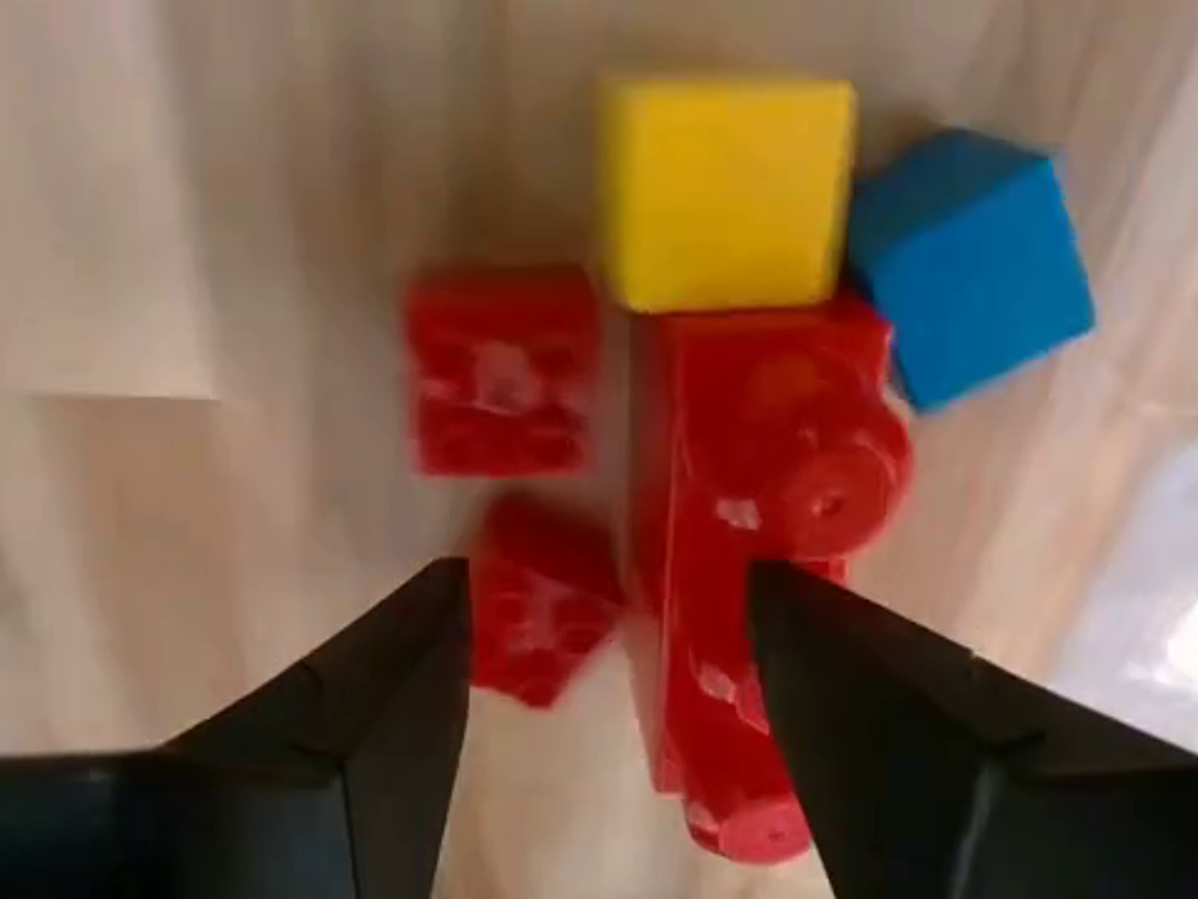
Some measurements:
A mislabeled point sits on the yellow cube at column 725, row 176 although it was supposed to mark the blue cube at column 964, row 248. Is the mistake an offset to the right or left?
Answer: Left
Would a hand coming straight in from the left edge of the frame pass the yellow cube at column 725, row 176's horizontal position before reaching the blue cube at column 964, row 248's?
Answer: Yes
